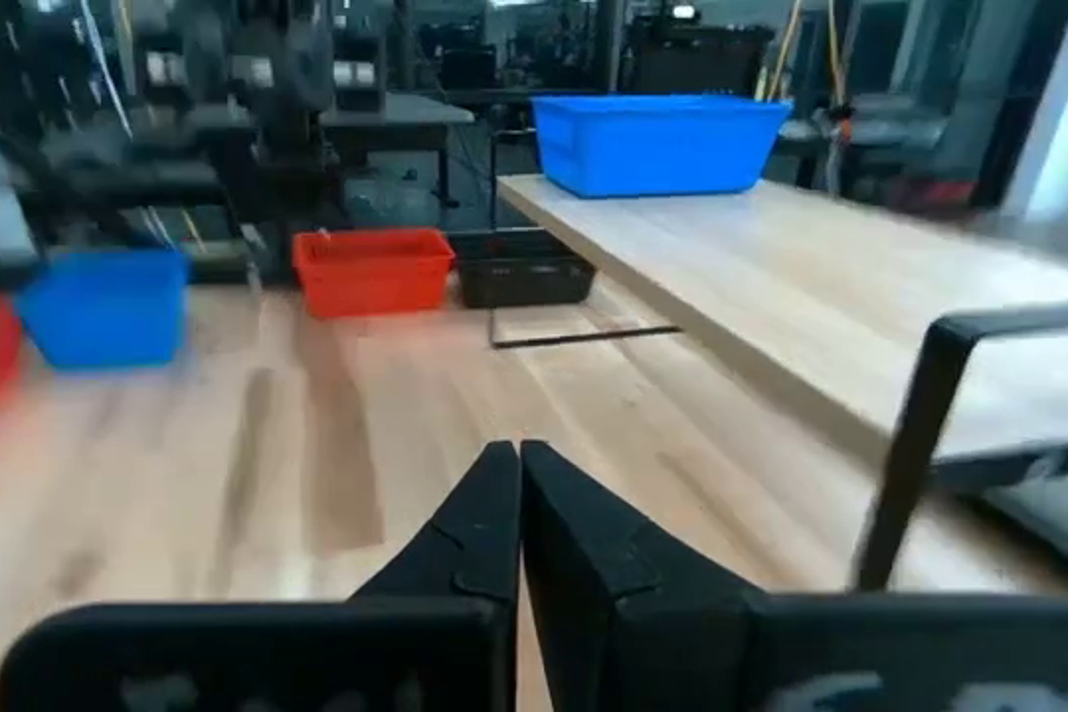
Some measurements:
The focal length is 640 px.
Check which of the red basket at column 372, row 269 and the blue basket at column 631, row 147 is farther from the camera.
red basket
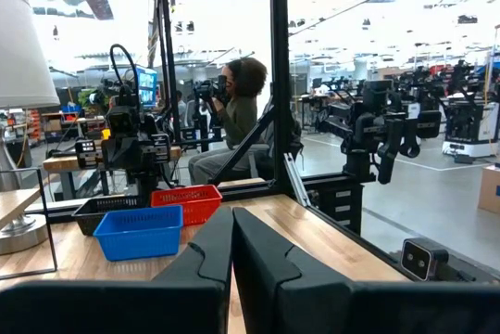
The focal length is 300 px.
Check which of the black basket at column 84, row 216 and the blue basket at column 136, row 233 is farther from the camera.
black basket
